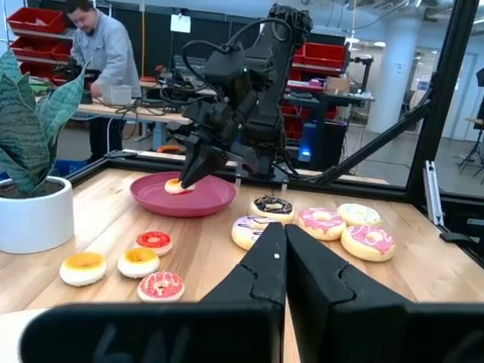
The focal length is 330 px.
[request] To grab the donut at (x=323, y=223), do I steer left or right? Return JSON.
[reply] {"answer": "right"}
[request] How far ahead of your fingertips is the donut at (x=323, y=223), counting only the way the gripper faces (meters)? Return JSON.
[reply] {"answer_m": 0.394}
